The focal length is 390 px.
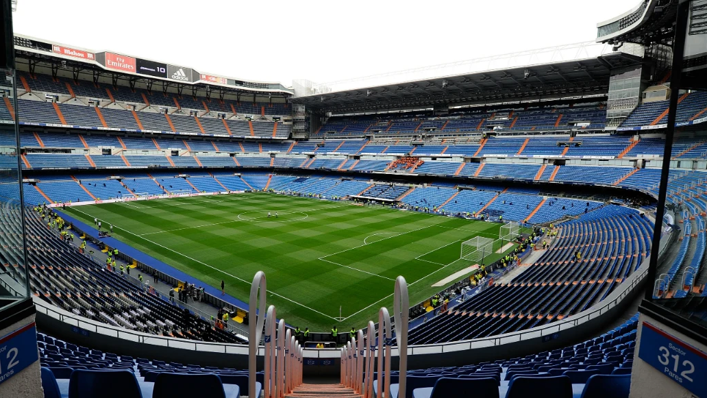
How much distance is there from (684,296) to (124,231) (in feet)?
116

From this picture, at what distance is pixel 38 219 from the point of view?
2861 cm

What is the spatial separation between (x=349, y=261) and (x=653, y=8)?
2937cm

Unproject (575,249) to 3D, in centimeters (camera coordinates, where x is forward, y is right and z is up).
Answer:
(2478, 1387, -319)

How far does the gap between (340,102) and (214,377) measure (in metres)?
74.5

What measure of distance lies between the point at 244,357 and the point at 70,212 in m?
39.0

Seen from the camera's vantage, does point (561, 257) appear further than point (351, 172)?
No

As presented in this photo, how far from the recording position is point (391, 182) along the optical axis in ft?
195

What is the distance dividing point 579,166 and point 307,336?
139ft

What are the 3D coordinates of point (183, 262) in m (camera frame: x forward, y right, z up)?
(24.45, -11.00, -4.08)

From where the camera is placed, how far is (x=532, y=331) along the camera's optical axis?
438 inches

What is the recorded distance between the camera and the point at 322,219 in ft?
129

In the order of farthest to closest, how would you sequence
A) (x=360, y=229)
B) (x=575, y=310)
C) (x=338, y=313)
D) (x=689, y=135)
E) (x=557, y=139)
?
(x=557, y=139) > (x=360, y=229) > (x=338, y=313) > (x=575, y=310) > (x=689, y=135)

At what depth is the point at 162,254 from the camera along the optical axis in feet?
84.4

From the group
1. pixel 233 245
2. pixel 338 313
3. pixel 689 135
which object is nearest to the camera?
pixel 689 135

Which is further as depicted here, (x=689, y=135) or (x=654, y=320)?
(x=689, y=135)

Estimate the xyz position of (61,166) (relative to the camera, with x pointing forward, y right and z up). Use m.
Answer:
(48.97, -38.25, 4.29)

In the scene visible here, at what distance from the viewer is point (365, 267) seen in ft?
80.6

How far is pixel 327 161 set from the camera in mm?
68995

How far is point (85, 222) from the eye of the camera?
3348 cm

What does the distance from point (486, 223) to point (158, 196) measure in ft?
137

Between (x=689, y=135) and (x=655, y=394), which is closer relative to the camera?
(x=655, y=394)

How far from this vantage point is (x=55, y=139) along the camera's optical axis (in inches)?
2062
